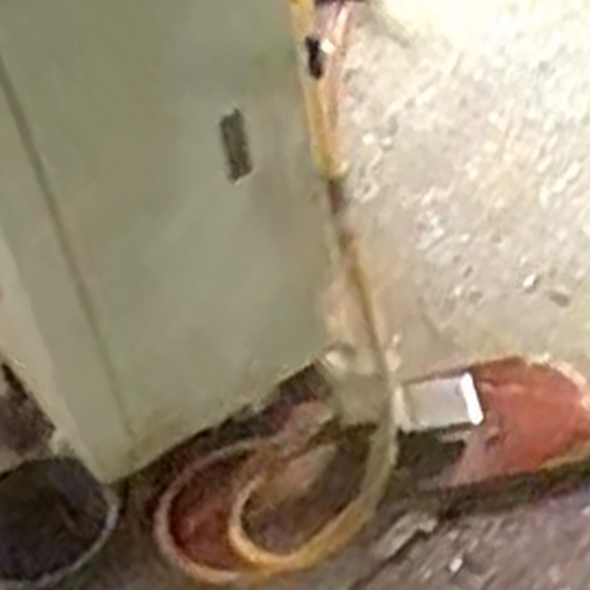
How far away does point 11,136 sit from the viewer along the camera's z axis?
148.6 centimetres

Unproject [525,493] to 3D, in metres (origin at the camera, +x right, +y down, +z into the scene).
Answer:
(0.269, 0.231, 1.782)

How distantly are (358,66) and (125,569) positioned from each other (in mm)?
933

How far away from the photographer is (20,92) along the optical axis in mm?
1434

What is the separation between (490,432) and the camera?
1825 mm

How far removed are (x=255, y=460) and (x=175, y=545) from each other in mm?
138

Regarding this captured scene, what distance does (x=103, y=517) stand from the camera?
1.805m

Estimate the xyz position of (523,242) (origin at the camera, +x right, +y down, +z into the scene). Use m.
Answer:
(0.313, -0.072, 2.093)

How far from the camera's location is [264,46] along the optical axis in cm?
149.8

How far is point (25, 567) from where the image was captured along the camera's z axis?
5.895ft

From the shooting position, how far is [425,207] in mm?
2158

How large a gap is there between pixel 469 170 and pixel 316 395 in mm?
512

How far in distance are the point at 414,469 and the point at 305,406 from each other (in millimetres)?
152

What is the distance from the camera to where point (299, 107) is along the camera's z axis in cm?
158.5

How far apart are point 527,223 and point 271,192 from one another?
56.6 centimetres

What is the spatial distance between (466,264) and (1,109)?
82.0 centimetres

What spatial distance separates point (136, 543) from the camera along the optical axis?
180.3 centimetres

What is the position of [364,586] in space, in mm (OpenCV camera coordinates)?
(80, 334, 1762)
